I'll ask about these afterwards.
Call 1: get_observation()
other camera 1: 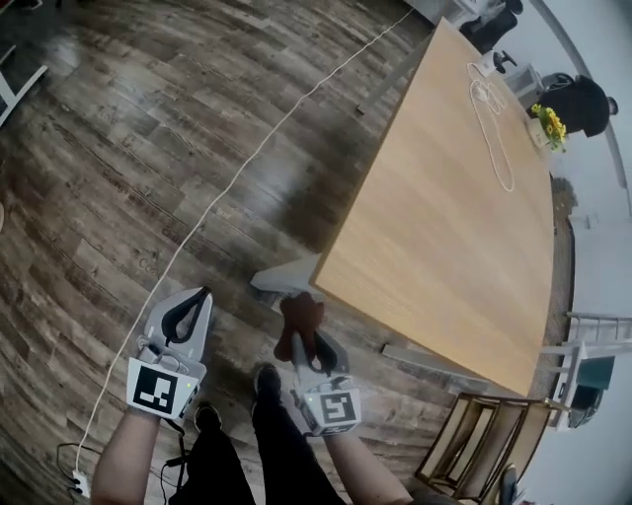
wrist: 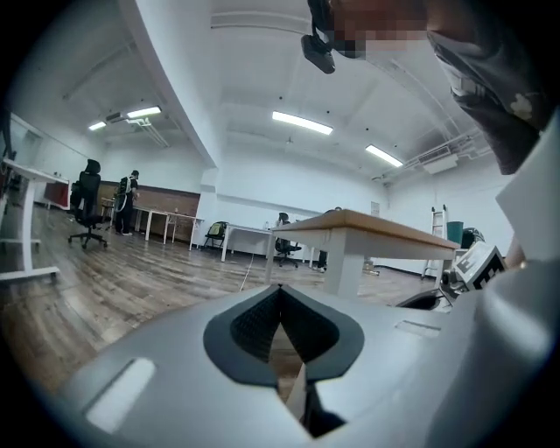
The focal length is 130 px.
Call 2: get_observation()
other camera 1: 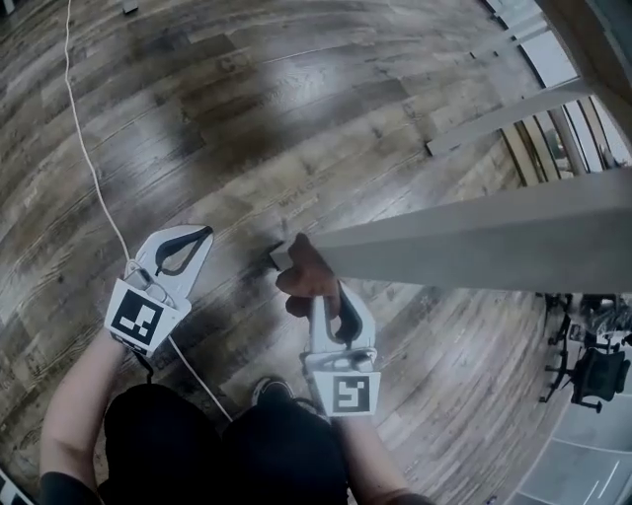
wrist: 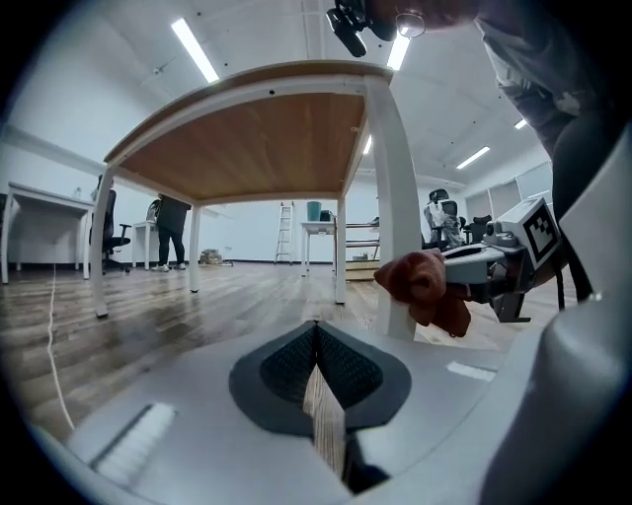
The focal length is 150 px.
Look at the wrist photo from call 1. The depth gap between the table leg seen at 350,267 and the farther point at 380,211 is 11.9 ft.
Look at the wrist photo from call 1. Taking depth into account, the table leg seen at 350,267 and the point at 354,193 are 13.8 ft apart.
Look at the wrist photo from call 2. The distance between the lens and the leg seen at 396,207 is 0.7 ft.
